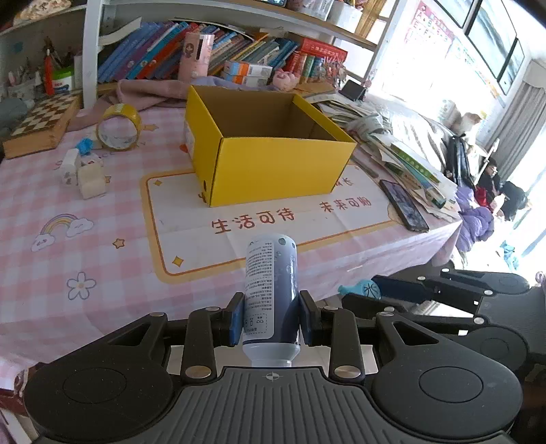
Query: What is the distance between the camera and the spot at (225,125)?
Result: 50.1 centimetres
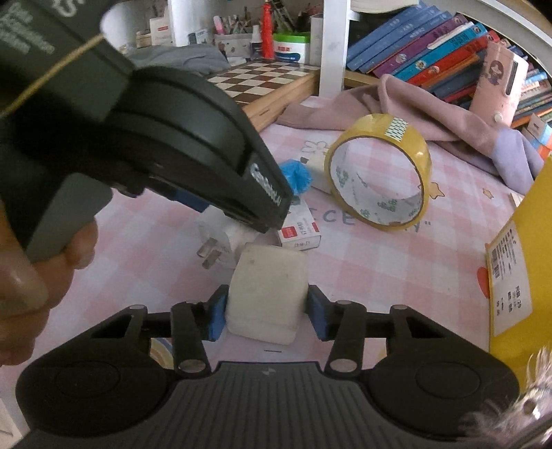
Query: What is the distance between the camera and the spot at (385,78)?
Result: 31.0 centimetres
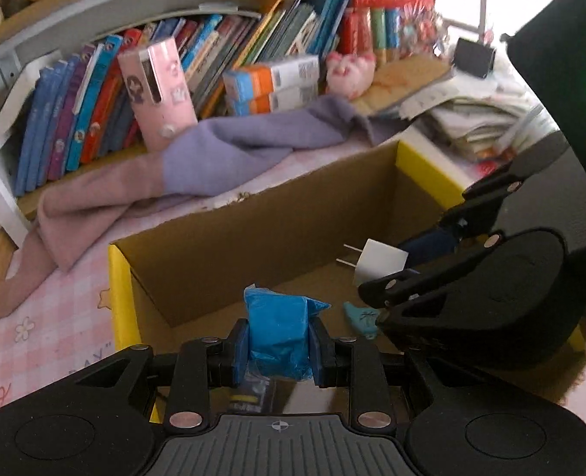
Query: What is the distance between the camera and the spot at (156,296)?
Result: 24.5 centimetres
